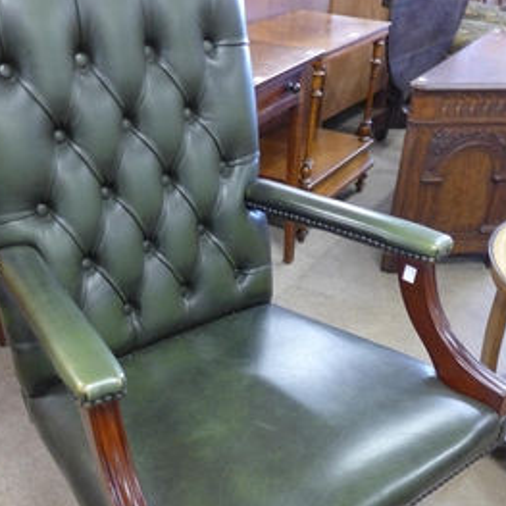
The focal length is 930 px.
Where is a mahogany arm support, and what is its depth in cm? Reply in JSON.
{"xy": [101, 428], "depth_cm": 101.2}
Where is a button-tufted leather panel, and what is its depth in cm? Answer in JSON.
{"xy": [108, 135], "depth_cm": 126.2}
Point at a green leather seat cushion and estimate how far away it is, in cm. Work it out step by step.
Location: (268, 455)
Edge pixels: (79, 497), (487, 408)
Span in the image = √((487 − 79)² + (497 − 408)²) = 418 px
Real span ≈ 52.7 cm
Depth = focal length × real span ÷ span in the image = 930 × 52.7 ÷ 418 = 117.3 cm
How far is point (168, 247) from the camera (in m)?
1.357
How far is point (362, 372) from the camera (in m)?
1.291
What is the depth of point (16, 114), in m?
1.178
